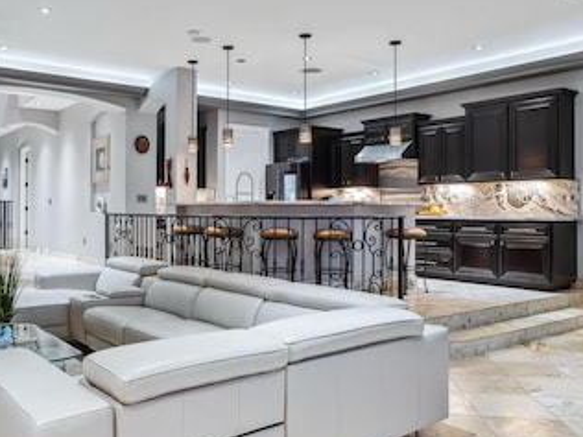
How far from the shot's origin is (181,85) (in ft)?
26.2

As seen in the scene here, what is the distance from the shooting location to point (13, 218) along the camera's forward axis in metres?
13.8

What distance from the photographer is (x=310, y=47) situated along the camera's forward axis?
715 centimetres

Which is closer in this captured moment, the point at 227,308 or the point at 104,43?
the point at 227,308

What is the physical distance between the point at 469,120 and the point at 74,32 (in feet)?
17.9

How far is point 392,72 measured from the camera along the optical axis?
870 centimetres

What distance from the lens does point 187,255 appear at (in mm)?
7297

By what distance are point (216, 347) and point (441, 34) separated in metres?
5.63

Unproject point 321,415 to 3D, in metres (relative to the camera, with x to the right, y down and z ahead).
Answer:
(0.12, 0.90, 2.60)

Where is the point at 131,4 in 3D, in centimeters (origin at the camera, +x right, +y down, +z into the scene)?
(-161, -214, 544)

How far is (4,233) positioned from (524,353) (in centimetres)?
1045

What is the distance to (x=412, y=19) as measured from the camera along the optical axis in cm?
620

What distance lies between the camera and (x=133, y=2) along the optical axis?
5394 mm

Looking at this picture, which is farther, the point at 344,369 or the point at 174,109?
the point at 174,109

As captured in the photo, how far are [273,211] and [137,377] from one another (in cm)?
395

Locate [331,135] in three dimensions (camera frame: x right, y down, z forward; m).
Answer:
(0.68, -1.54, 10.51)

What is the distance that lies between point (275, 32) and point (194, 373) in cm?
517

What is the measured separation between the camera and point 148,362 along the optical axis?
2054mm

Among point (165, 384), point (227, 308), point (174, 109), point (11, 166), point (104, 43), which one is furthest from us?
point (11, 166)

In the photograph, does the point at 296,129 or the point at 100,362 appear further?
the point at 296,129

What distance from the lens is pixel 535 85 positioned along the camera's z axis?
26.3ft

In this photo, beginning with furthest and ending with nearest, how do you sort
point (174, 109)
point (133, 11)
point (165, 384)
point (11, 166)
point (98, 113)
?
point (11, 166)
point (98, 113)
point (174, 109)
point (133, 11)
point (165, 384)

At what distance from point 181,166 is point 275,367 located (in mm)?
5839
